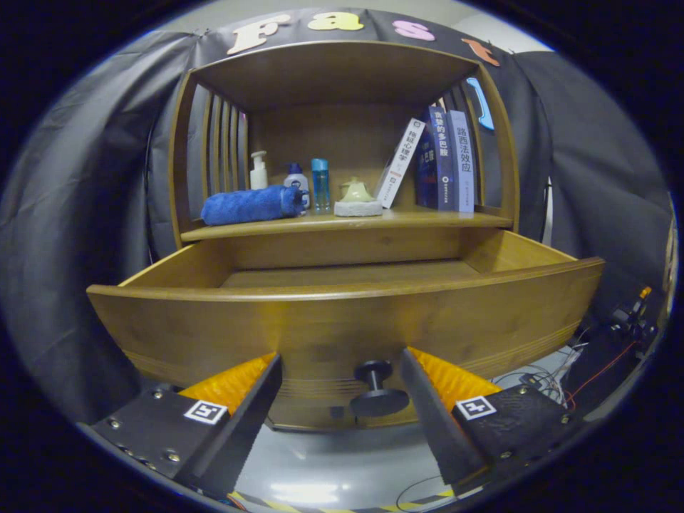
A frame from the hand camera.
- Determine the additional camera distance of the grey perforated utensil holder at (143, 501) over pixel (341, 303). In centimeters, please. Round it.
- Not in this picture
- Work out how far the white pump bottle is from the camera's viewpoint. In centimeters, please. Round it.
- Approx. 53 centimeters
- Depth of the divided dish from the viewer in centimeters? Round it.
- Not in view
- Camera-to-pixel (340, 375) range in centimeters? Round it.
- Approx. 15 centimeters
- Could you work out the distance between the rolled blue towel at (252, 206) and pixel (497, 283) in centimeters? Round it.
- Approx. 35 centimeters
